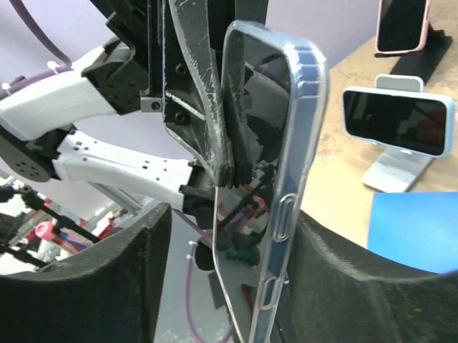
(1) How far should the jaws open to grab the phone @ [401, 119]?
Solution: 0.074 m
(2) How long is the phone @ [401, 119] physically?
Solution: 0.143 m
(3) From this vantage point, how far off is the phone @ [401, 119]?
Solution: 0.382 m
